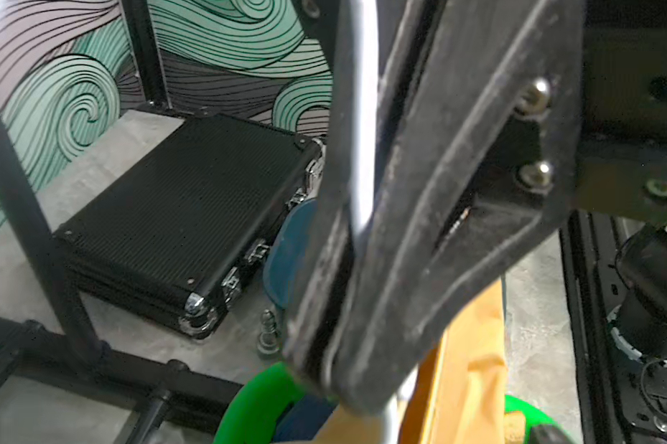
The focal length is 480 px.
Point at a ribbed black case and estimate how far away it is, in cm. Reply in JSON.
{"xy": [164, 247], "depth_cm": 51.8}
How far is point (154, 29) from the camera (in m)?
0.82
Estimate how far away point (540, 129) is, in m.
0.10
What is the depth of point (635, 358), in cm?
48.8
